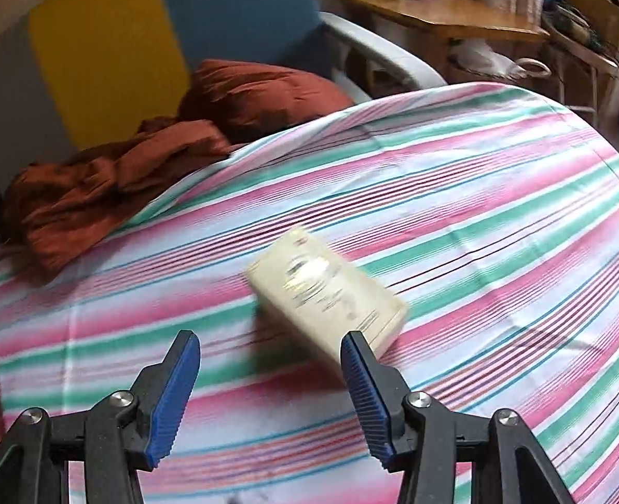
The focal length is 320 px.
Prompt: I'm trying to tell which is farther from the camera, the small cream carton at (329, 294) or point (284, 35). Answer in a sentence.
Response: In terms of distance to the camera, between the small cream carton at (329, 294) and point (284, 35) the larger belongs to point (284, 35).

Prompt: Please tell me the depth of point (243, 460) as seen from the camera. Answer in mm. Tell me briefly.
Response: Measured from the camera, point (243, 460) is 172 mm away.

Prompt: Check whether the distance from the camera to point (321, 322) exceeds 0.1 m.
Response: yes

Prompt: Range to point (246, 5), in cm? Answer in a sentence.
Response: From where the picture was taken, point (246, 5) is about 60.7 cm away.

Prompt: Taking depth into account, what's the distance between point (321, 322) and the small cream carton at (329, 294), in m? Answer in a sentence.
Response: The distance from point (321, 322) to the small cream carton at (329, 294) is 0.018 m.

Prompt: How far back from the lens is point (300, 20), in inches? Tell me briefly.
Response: Point (300, 20) has a depth from the camera of 26.2 in.

